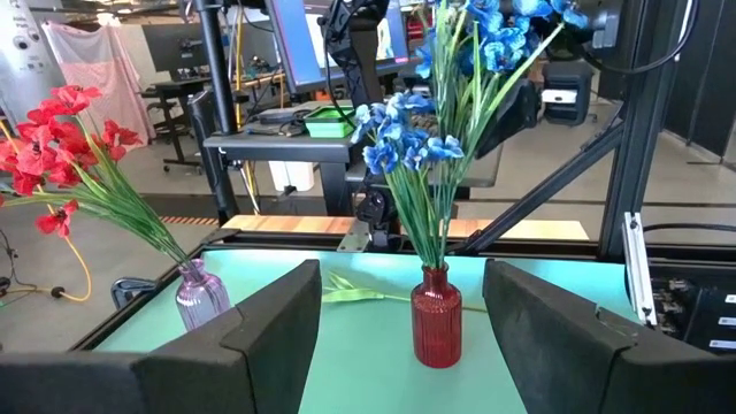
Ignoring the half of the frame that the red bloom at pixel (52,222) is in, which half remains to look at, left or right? Right.
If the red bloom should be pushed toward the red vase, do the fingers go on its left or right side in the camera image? Left.
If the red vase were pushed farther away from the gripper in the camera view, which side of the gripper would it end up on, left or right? Right.
